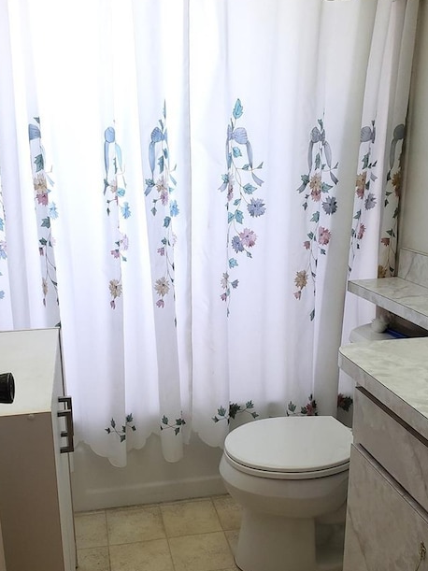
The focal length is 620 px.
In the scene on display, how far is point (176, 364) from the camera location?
7.42 ft

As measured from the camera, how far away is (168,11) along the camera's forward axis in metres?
2.08

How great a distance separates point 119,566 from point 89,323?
852 mm

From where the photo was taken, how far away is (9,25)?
1959 millimetres

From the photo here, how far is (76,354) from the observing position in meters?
2.21

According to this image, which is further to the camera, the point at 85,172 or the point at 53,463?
the point at 85,172

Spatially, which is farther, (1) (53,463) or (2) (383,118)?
(2) (383,118)

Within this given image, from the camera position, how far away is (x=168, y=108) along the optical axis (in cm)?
213

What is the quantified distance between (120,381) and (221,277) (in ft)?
1.74

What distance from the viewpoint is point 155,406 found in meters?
2.35

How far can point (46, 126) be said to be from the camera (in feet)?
6.76

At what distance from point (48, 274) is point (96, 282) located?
0.55ft

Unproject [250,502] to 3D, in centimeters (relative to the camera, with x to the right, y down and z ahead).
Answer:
(12, 69, 192)

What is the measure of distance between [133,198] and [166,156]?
19 centimetres

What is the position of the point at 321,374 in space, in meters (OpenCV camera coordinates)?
(0.42, 0.35, 2.43)

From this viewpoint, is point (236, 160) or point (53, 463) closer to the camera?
point (53, 463)

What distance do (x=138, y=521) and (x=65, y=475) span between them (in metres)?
0.80

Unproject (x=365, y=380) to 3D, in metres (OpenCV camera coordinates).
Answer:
(0.33, 0.21, 1.35)

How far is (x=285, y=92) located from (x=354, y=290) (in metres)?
0.74

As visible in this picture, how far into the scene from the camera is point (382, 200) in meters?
2.35

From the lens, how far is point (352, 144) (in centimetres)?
227
